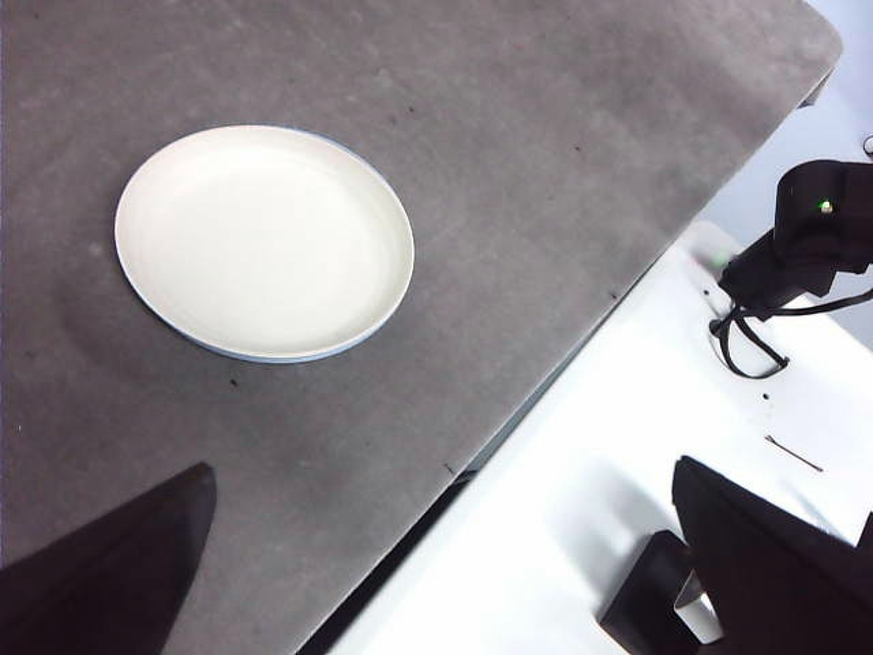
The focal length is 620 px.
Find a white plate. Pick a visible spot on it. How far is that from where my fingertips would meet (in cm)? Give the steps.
Where the fingertips would meet: pixel (451, 477), depth ≈ 12.3 cm
White plate: pixel (262, 238), depth ≈ 46.2 cm
Forward = object depth - fingertip depth = 46.2 - 12.3 = 33.9 cm
Right of the fingertips ≈ -13.8 cm
Down from the fingertips ≈ -9.7 cm
Straight-line distance = sqrt(forward^2 + right^2 + down^2) = sqrt(33.9^2 + (-13.8)^2 + (-9.7)^2) = 37.9 cm
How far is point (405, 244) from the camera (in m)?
0.483
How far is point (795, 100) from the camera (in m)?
0.736
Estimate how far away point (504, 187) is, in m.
0.553
